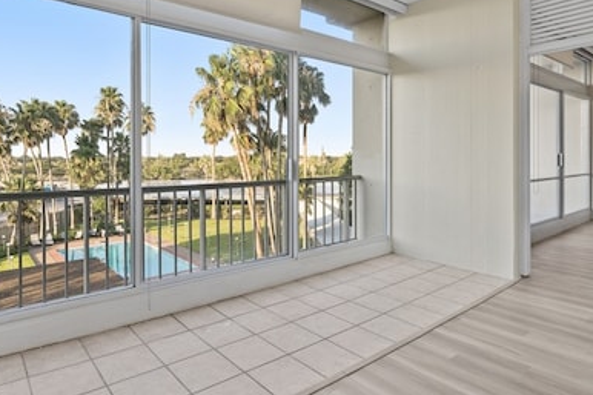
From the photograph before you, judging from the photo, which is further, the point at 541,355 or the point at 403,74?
the point at 403,74

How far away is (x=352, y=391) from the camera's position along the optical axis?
213cm

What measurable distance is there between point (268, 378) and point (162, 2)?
2.68 m

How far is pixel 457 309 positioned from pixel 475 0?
121 inches

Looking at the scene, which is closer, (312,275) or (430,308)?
(430,308)

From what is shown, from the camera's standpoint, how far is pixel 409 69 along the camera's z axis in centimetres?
453

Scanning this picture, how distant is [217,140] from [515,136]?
292cm

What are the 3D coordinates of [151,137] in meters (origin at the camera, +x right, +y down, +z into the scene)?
(-1.18, -0.49, 2.82)

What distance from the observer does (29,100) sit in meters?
2.22

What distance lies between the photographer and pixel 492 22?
3.87 m

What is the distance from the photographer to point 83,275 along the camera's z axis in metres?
2.76

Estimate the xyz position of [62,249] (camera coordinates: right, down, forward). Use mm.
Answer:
(-1819, 395, 2705)

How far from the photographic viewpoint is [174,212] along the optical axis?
3.33m

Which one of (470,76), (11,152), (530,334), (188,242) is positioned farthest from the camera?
(470,76)

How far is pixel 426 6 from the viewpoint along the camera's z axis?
4.32 m

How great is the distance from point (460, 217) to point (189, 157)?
2.97 metres

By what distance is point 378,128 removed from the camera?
4.85m

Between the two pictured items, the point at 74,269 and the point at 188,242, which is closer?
the point at 74,269

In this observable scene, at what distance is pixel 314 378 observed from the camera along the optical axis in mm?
2210

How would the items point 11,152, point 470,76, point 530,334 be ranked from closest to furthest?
point 11,152
point 530,334
point 470,76

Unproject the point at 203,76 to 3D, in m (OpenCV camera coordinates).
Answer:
(-0.89, -1.15, 3.29)

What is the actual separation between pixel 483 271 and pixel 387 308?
154 centimetres

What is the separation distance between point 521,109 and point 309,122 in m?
2.07
